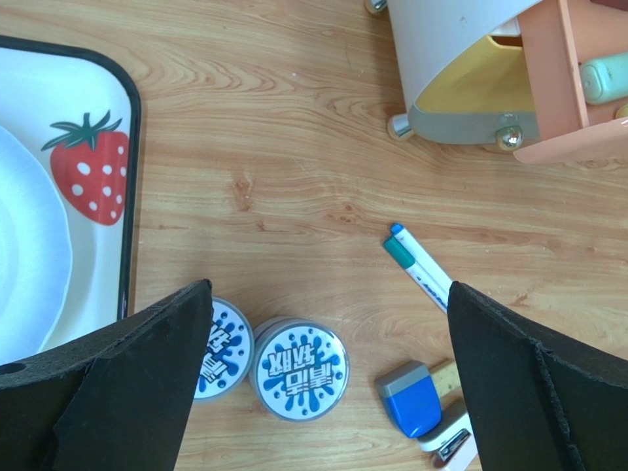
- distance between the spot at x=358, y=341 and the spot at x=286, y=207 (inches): 5.1
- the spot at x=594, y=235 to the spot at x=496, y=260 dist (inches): 5.2
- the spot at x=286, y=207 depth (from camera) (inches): 14.1
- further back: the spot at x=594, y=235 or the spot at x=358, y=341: spot at x=594, y=235
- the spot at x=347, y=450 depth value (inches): 13.4
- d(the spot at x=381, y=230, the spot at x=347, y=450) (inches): 7.3
